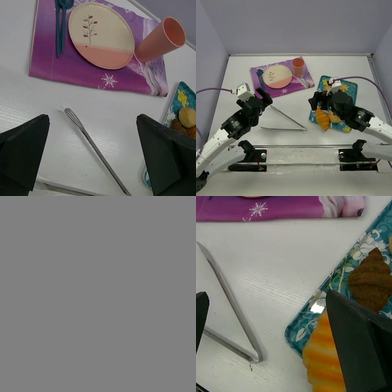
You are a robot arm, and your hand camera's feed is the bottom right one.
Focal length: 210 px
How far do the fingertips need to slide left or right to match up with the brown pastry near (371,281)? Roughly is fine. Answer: right: 15 centimetres
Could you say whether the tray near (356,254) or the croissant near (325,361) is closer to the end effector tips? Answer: the croissant
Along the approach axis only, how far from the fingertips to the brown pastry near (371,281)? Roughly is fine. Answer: about 10 centimetres
